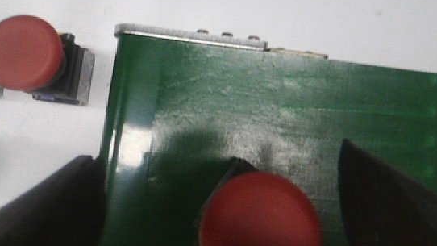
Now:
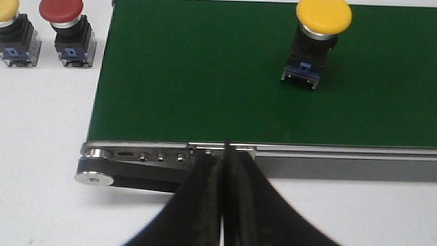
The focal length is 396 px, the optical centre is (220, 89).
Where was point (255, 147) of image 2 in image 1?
out of view
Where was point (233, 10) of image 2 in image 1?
[330, 79]
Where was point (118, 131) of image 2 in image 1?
out of view
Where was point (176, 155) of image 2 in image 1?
out of view
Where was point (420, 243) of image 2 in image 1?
out of view
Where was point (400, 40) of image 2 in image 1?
out of view
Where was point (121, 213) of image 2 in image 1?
out of view
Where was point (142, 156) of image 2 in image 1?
out of view
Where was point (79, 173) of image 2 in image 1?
out of view
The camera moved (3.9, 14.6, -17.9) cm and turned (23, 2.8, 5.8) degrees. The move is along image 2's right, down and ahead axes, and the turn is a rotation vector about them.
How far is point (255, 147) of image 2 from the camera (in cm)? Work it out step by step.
Same point in image 1: out of view, so can't triangulate
Depth ~ 30.3 cm
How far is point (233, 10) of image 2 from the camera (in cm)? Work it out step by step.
Same point in image 1: (330, 79)
Lens distortion: small
Without the rotation = (330, 79) rotated by (-23, -2.8, -5.8) degrees = (323, 233)
Shift in y = 233 - 10 = 223 px
Pixels from centre = 233 - 89 = 144 px
Depth = (focal length * move down - pixels from centre * move ahead) / shift = (396 * 14.6 - 144 * (-17.9)) / 223 = (5781.6 - (-2577.6)) / 223 = 8359.2 / 223 = 37.5 cm
